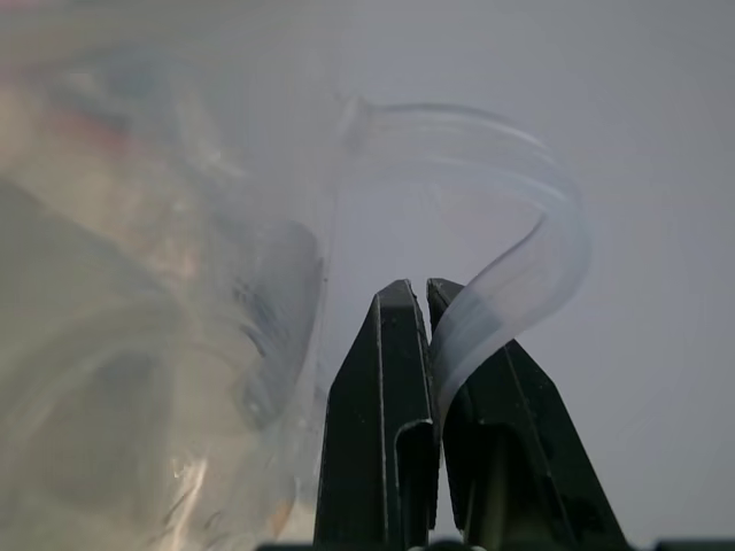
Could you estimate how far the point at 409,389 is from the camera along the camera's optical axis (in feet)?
0.211

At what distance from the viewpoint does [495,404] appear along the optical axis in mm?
63

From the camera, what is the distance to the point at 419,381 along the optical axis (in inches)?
2.56

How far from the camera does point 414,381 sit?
0.065m

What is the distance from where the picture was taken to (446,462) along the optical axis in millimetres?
72

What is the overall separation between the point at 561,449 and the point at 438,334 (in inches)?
0.98

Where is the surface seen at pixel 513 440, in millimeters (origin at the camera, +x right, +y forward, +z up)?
(20, 60, -22)

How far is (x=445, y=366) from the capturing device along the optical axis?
0.070m

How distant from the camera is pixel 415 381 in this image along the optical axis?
0.214 ft

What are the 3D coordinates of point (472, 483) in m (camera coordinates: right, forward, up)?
(0.016, 0.065, -0.030)

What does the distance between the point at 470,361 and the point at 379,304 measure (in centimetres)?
2.0

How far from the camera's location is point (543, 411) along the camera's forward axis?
0.208 feet

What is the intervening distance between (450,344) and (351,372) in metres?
0.016

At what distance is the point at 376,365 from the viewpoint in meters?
0.069

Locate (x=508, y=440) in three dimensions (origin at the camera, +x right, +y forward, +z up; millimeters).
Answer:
(20, 61, -22)
